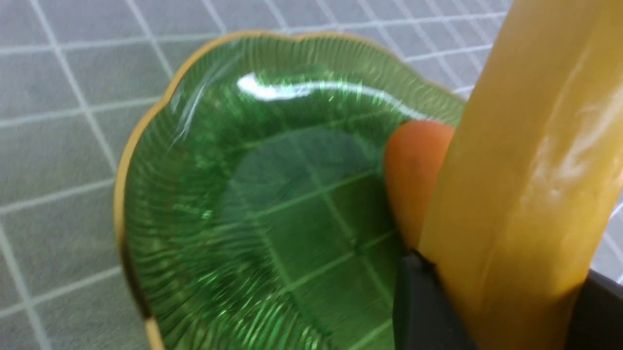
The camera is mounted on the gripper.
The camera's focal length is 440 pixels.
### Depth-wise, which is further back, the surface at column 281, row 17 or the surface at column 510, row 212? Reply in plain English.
the surface at column 281, row 17

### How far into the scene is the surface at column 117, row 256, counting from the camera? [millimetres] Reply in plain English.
Estimated at 187 millimeters.

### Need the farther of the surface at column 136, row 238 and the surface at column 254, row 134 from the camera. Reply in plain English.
The surface at column 254, row 134 is further.

